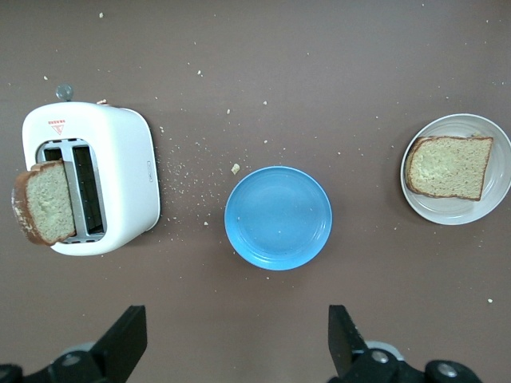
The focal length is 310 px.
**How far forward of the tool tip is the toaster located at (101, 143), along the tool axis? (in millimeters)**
Around 271 millimeters.

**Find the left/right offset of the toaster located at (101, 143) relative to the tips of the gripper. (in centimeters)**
Left 20.6 centimeters.

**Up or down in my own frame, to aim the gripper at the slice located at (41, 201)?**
Up.

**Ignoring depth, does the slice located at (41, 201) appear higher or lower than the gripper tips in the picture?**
Higher.

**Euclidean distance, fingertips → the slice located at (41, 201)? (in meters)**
Around 0.355 meters.

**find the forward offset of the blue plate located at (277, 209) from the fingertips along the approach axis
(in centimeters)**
Around 42.5 centimeters.

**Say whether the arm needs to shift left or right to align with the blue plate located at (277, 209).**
Right.

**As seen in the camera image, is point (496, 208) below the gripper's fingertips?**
No.

